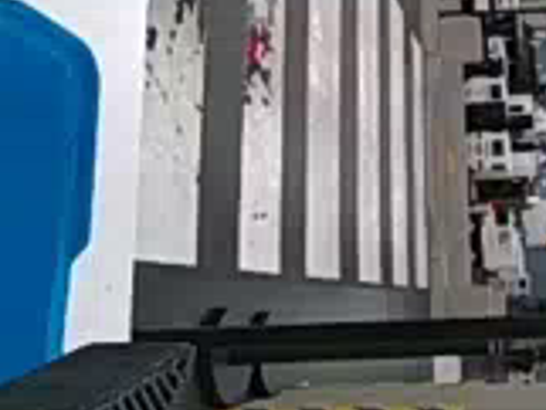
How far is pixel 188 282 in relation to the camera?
2.38 m

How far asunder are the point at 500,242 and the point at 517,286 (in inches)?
18.61

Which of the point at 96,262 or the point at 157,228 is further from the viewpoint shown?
the point at 157,228

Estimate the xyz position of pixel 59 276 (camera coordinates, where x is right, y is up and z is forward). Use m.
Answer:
(-0.111, -0.037, 0.444)

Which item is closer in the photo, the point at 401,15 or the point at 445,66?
the point at 401,15

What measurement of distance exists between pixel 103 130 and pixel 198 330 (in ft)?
3.92

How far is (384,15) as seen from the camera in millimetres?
5225

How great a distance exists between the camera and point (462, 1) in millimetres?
7116

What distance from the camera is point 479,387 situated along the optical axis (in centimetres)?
259.1

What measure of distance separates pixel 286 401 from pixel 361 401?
0.958ft

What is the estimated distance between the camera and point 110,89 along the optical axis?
2.035 ft

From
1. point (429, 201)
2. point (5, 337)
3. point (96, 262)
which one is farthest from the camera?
point (429, 201)

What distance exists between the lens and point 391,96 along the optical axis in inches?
211.53

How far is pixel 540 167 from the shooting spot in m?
6.93

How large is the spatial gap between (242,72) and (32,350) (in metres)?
2.44

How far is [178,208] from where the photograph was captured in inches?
92.26

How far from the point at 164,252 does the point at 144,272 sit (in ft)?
0.39

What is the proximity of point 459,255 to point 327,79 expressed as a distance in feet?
11.33

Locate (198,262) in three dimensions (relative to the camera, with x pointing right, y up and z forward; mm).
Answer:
(-215, -175, 2443)

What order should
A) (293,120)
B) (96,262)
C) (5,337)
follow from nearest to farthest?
(5,337), (96,262), (293,120)

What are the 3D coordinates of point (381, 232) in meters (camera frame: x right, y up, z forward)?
(0.722, -0.179, 4.877)

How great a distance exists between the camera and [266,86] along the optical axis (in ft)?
10.01

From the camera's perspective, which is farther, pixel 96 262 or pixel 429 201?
pixel 429 201
